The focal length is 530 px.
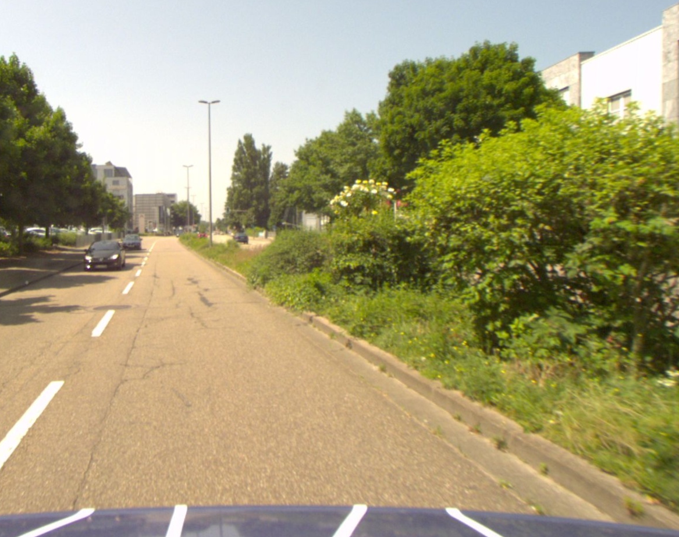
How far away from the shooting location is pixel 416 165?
33.8 meters

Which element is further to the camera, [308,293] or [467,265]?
[308,293]

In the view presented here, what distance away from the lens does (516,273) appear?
212 inches

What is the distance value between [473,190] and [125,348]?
518 cm

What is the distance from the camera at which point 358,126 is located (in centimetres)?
5405

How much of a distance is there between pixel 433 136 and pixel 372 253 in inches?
838

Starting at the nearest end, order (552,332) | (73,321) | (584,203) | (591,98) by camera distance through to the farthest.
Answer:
(584,203), (552,332), (73,321), (591,98)

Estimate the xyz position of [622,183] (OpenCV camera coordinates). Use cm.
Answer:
(220, -72, 528)

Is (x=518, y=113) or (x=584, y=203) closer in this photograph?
(x=584, y=203)

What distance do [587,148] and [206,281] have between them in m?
14.5

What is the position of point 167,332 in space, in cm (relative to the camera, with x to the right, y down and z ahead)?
(-304, 116, 892)

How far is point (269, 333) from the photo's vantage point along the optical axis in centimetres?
905

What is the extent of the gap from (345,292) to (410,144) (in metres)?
23.2

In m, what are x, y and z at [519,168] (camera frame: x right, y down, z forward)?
(1.49, -0.90, 5.41)

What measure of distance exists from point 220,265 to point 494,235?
19.5m

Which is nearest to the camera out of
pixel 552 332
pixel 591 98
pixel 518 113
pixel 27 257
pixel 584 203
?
pixel 584 203

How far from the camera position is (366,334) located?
7.42m

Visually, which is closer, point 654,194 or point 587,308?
point 654,194

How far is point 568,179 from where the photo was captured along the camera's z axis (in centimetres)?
532

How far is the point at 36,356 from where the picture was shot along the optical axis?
22.4 ft

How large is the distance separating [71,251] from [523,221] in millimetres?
38015

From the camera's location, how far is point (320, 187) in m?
54.5

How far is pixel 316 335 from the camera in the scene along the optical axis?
28.2 feet
